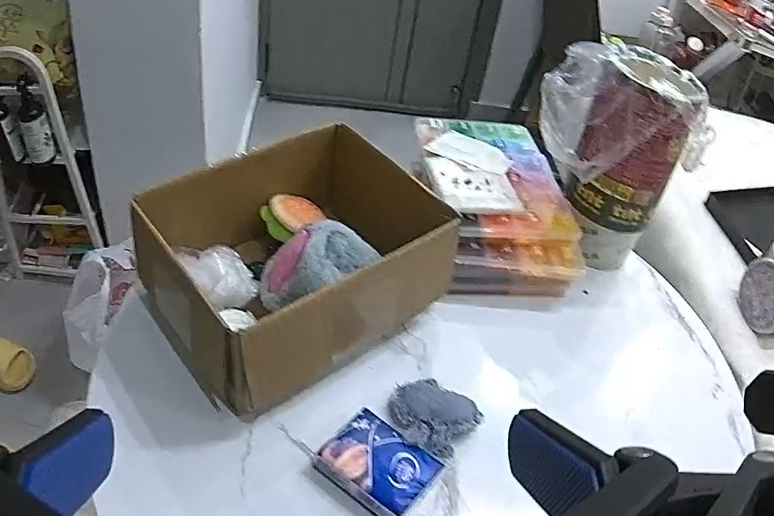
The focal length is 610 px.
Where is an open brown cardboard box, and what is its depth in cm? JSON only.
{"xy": [320, 314], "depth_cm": 39.0}
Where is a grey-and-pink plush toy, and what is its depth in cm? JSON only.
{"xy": [320, 265], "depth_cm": 42.5}
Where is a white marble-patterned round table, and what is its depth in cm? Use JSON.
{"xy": [605, 362], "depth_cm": 48.3}
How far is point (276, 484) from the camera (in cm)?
39.1
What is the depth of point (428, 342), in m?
0.488
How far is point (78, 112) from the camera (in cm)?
114.5
